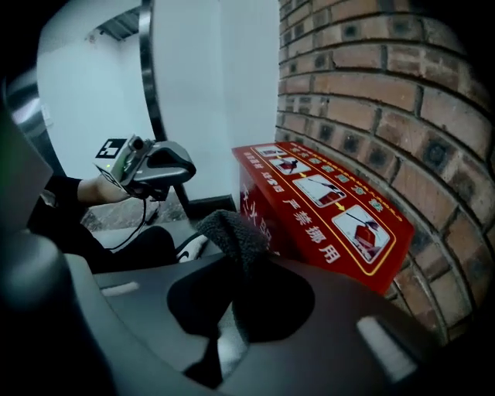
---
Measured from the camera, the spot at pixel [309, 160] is 9 inches away.
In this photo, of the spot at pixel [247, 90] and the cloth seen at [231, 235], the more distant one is the spot at pixel [247, 90].
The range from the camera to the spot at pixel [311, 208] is 5 inches.
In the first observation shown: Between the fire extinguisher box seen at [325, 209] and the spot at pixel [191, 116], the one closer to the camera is the fire extinguisher box seen at [325, 209].
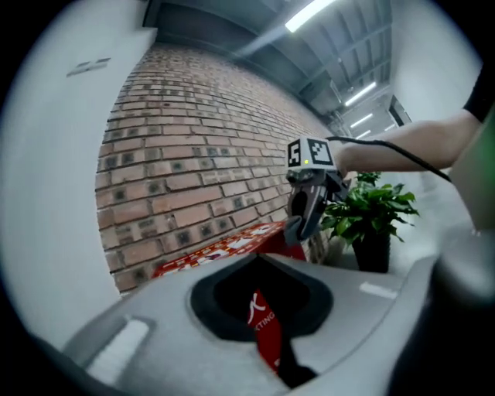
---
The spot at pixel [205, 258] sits 9 inches from the camera.
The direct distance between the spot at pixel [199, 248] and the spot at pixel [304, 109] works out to 109 inches.
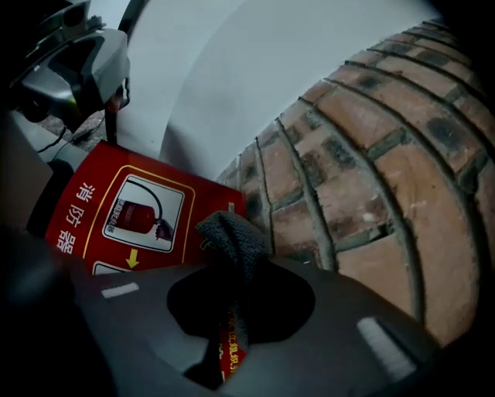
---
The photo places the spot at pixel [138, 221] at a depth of 3 inches.
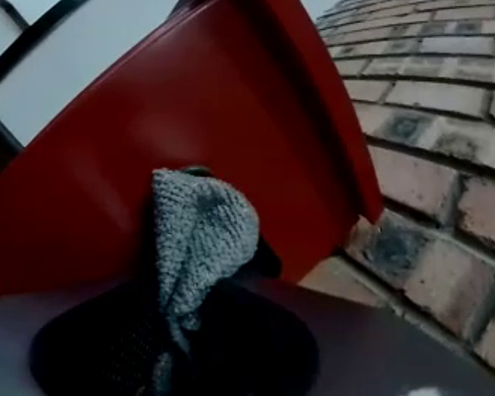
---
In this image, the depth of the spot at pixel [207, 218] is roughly 4 inches.
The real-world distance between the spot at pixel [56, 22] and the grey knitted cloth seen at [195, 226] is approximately 32 inches.
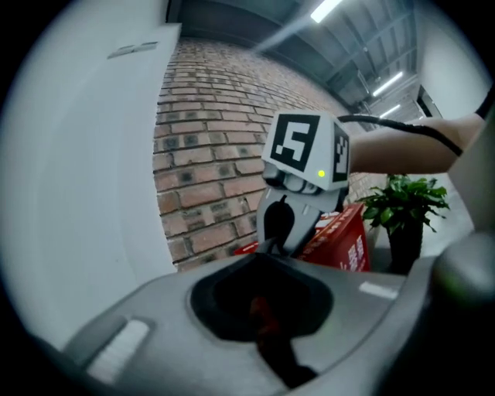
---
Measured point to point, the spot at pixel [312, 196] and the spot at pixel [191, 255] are 11 inches apart.
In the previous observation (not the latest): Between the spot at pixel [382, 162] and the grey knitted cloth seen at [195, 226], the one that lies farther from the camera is the spot at pixel [382, 162].
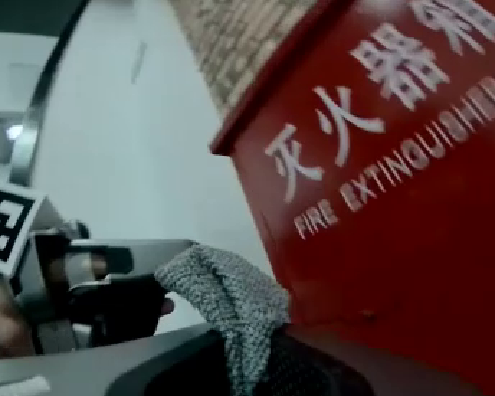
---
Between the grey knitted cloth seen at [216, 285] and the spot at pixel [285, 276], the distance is 5 inches.
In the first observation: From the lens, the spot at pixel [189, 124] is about 19 inches away.
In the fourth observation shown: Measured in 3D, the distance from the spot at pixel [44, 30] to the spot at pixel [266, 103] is 31 inches.
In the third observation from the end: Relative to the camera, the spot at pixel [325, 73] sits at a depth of 4 inches.
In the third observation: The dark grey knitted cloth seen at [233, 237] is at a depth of 4 inches.
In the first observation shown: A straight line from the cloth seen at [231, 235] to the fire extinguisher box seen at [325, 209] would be 5 inches long.
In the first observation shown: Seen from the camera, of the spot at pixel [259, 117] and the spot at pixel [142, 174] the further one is the spot at pixel [259, 117].
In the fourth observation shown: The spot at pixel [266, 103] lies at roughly 4 inches from the camera.
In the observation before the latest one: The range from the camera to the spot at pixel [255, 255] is 4 inches.
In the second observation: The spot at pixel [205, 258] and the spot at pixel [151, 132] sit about 19 inches from each other.
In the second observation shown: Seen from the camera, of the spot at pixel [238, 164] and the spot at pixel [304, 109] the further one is the spot at pixel [304, 109].
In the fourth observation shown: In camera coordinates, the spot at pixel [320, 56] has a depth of 4 inches.
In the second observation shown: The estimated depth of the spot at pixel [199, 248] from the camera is 13 inches.
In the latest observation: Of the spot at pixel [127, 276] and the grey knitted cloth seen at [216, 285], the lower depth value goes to the grey knitted cloth seen at [216, 285].
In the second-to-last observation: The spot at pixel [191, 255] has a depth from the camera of 10 inches.
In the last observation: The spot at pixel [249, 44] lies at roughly 22 inches from the camera.
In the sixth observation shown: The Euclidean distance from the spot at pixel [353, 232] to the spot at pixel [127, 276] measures 7 inches.
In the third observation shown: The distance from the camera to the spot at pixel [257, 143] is 9 inches.
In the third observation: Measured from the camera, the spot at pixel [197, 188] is 5 inches away.
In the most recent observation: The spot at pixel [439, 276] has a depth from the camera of 4 inches.
